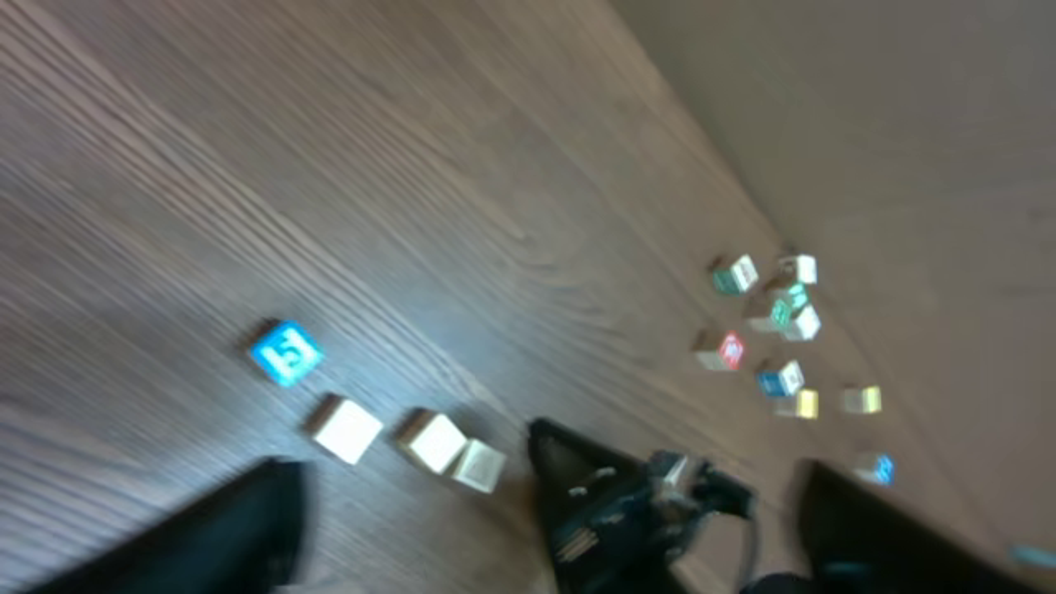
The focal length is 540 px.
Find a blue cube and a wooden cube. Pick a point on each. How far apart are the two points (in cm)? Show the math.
Blue cube: at (287, 355), depth ≈ 31.5 cm
Wooden cube: at (431, 439), depth ≈ 35.5 cm
Offset in the image plane ≈ 9.8 cm
Depth offset = 35.5 − 31.5 = 4.0 cm
Distance = √(offset in the image plane² + depth offset²) = √(9.8² + 4.0²) = 10.6 cm
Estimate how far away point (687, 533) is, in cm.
34.7
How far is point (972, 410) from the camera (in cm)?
70.4
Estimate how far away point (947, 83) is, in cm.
42.4
